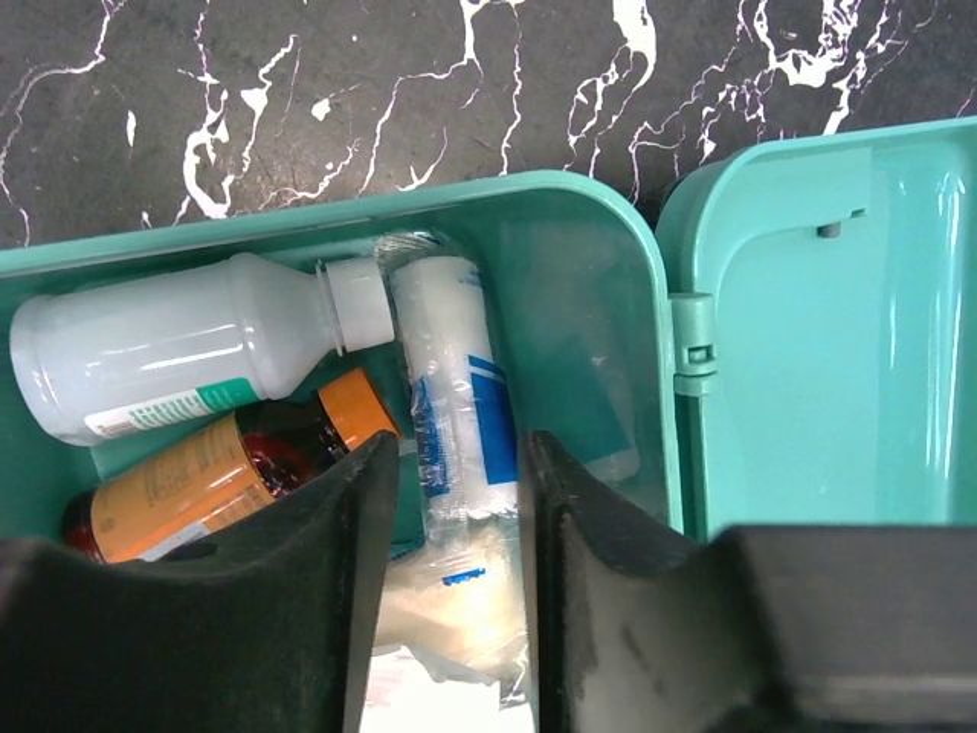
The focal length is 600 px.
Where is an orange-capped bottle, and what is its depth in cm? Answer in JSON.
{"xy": [252, 457], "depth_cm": 17.7}
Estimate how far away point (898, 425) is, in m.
0.206
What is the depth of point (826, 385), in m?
0.185
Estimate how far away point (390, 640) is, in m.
0.183
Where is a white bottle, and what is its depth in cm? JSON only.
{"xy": [154, 351], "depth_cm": 16.2}
